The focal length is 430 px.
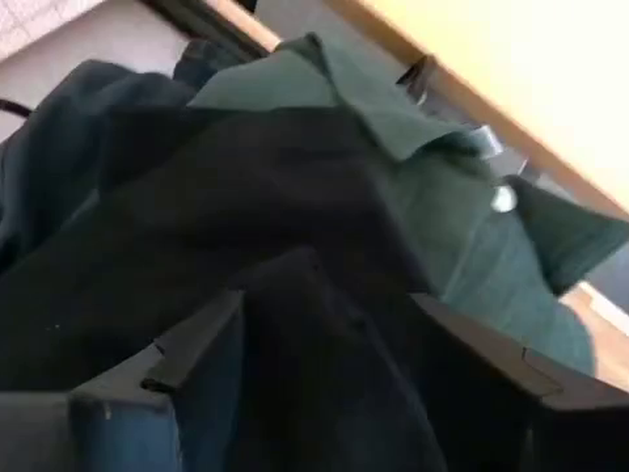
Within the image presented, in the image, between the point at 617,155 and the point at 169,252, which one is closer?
the point at 169,252

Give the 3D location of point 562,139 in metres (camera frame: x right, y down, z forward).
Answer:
(0.202, -0.079, 0.363)

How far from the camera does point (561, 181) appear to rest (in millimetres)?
370

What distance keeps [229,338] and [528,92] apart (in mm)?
363

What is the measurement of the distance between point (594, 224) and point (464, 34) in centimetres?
23.3

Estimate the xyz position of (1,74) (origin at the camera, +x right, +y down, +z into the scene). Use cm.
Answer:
(-20.2, -10.5, 25.6)

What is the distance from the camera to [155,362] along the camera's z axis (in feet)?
0.216

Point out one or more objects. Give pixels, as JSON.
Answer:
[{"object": "green shirt", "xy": [438, 197]}]

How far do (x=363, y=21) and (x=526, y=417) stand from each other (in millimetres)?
338

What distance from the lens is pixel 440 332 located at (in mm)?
87

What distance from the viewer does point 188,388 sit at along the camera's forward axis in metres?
0.063

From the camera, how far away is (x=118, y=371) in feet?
0.204

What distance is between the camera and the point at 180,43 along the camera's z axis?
0.298m

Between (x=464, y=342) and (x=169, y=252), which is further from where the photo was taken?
(x=169, y=252)

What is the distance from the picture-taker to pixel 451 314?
9.2cm

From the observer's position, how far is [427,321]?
0.092m

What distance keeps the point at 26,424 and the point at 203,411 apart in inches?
1.64
